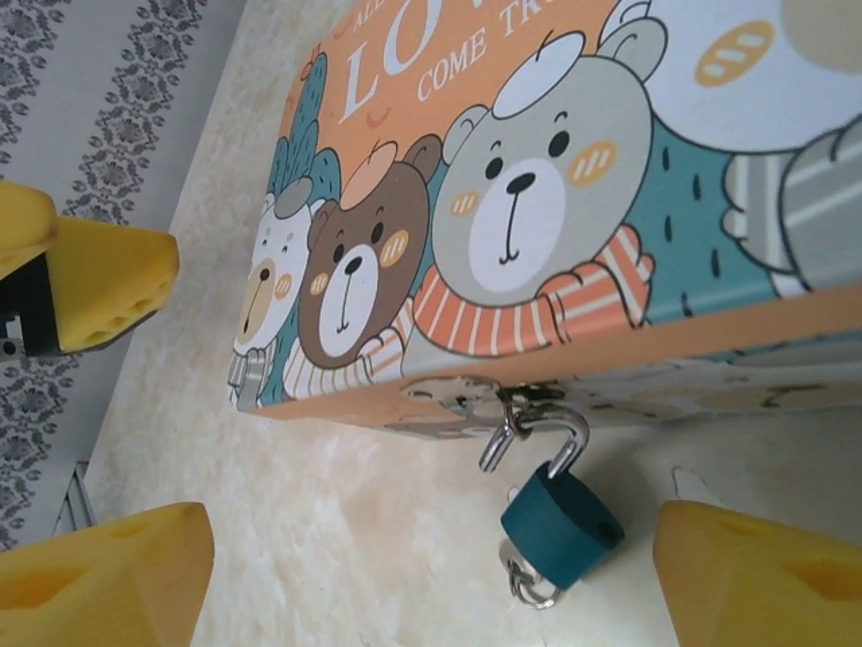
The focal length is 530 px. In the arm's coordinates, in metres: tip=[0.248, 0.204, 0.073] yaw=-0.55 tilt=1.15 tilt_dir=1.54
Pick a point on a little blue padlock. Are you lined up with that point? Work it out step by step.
Little blue padlock: pixel (558, 525)
Spot straight below the gripper: (585, 542)
Error right in the image ≈ -0.005 m
Error up in the image ≈ 0.004 m
Image right, in the arm's axes = (cos(yaw), sin(yaw)) = (cos(-0.55), sin(-0.55)) = (0.853, -0.523)
Image up, in the arm's axes = (-sin(yaw), cos(yaw)) = (0.523, 0.853)
Move = error right × image right + error up × image up = -0.005 × (0.853, -0.523) + 0.004 × (0.523, 0.853) = (-0.002, 0.006) m
Target = tip + move = (0.248, 0.204) + (-0.002, 0.006) = (0.246, 0.210) m
Distance to move = √((-0.002)² + 0.006²) = 0.006 m
Lined up (within 0.02 m)? 0.006 < 0.02, so yes
